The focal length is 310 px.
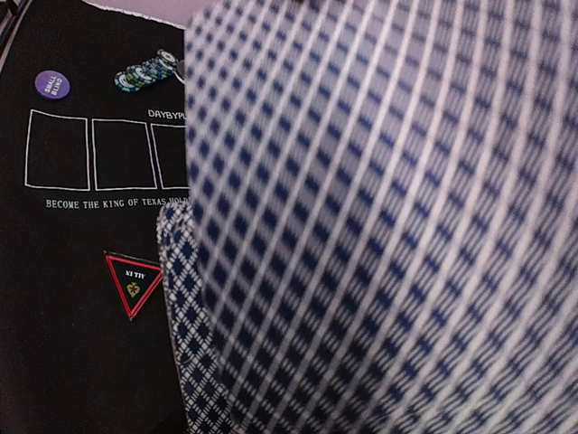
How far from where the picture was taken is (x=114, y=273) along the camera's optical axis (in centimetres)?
24.9

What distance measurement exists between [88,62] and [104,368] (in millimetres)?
363

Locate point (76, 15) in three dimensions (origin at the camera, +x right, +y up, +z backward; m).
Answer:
(-0.322, 0.299, -0.315)

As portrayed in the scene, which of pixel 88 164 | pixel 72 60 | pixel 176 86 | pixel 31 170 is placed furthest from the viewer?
pixel 176 86

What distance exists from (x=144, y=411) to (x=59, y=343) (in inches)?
3.69

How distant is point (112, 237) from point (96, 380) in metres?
0.134

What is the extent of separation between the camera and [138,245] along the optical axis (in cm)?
27.7

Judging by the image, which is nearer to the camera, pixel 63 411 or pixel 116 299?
pixel 63 411

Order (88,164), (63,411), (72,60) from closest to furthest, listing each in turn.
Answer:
(63,411) < (88,164) < (72,60)

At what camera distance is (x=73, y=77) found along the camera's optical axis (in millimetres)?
288

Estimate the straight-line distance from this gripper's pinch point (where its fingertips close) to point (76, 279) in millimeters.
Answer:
227

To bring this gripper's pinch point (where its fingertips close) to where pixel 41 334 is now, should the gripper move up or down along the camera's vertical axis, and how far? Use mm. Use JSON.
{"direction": "down", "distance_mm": 43}

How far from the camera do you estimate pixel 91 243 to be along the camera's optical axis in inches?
9.63

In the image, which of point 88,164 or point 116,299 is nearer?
point 116,299

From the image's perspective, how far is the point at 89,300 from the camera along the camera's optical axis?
0.222m

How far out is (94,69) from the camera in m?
0.315

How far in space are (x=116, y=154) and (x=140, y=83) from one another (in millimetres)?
118

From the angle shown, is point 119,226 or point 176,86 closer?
point 119,226

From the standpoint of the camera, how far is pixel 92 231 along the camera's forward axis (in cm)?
24.9

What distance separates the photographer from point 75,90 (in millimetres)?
285

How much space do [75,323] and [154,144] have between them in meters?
0.223

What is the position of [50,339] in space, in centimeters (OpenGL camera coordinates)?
(-19.4, -9.9, -18.1)

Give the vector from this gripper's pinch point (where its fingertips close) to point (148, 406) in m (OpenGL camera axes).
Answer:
(-0.126, -0.114, -0.120)

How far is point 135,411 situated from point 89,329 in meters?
0.081

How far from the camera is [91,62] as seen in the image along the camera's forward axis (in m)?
0.314

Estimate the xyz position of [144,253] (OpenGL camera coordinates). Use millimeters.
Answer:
(-144, -37, -278)
